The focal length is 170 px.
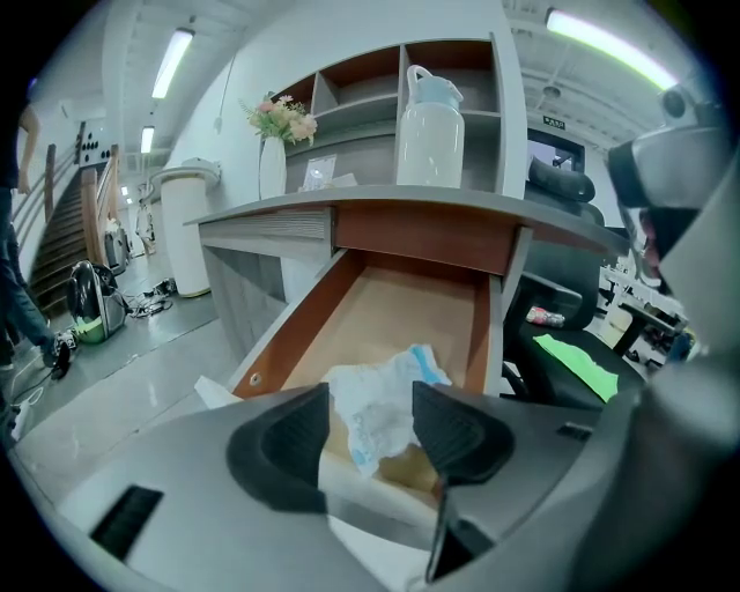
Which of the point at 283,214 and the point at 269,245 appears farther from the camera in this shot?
the point at 269,245

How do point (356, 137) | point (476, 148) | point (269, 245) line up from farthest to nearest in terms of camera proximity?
1. point (356, 137)
2. point (476, 148)
3. point (269, 245)

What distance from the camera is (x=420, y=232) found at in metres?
0.17

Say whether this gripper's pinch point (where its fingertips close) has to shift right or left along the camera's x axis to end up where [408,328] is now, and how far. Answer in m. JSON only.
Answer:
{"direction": "right", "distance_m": 0.034}

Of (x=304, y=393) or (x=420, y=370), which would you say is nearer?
(x=304, y=393)

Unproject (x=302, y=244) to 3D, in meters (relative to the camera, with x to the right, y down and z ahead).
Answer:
(-0.104, -0.075, 0.242)

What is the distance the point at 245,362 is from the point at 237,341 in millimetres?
798

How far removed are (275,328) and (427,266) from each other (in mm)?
213

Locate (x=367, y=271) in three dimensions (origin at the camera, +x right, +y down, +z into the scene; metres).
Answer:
(-0.009, -0.039, 0.284)

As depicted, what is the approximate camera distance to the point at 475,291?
21.8cm

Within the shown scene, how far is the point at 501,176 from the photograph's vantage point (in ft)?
0.96

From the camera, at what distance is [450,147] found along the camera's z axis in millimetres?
156

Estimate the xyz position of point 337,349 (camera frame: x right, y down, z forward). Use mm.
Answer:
(-41, 63, 192)

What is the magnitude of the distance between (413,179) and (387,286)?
14.5 cm

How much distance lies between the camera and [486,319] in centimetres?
14.1

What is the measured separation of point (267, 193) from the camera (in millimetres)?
392

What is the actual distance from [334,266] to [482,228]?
0.17 meters

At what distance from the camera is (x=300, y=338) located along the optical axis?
0.18m

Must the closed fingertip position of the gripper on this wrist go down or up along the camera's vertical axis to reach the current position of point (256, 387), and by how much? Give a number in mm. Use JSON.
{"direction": "down", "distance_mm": 33}

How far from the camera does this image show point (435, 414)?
0.07m

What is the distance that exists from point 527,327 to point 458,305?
0.52 metres

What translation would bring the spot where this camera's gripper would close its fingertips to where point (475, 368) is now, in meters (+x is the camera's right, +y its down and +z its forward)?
(0.079, 0.009, 0.018)

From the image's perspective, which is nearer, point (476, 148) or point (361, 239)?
point (361, 239)

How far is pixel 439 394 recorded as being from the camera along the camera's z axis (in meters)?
0.07

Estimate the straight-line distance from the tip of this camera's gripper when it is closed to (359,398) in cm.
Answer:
3.7

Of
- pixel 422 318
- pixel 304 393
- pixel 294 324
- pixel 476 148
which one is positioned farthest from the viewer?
pixel 476 148

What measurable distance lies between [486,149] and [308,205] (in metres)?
0.53
